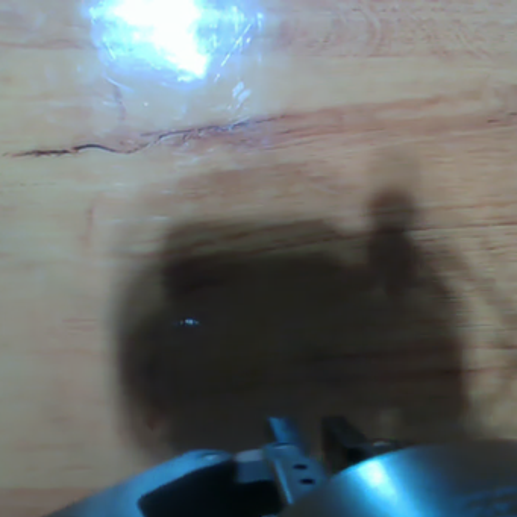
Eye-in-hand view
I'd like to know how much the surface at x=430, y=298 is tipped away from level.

0 deg.

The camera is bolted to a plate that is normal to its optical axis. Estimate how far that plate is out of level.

14 deg.

